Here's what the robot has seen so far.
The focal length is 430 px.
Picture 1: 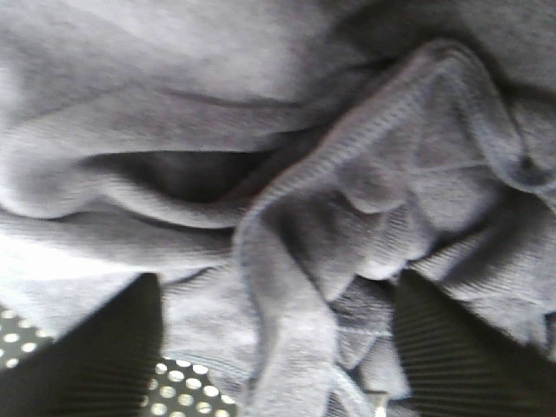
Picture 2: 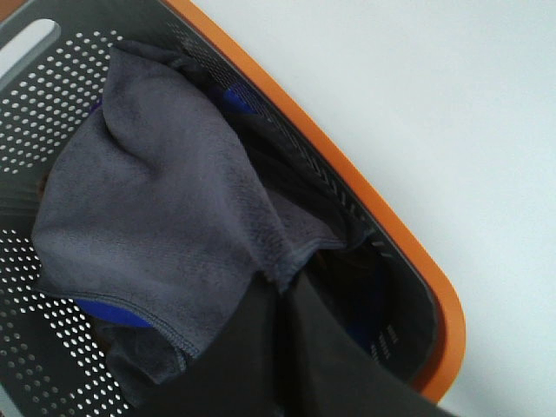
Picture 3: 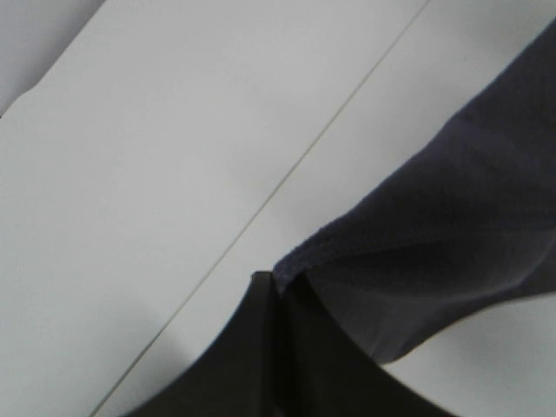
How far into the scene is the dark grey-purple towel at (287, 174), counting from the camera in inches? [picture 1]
About 4.4 in.
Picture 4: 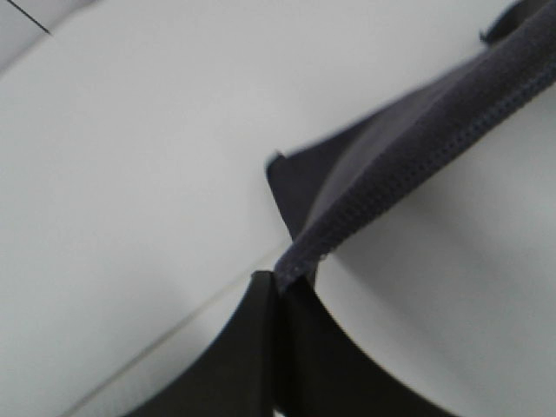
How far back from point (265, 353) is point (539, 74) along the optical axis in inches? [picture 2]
Around 12.6 in deeper.
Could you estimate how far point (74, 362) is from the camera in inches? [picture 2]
Close to 13.8 in.
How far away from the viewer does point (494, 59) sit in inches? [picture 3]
Roughly 18.7 in from the viewpoint.
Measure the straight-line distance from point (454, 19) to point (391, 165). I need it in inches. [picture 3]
Estimated: 7.6 in.
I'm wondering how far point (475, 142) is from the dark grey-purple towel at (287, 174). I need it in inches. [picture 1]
Straight line: 2.4 in.
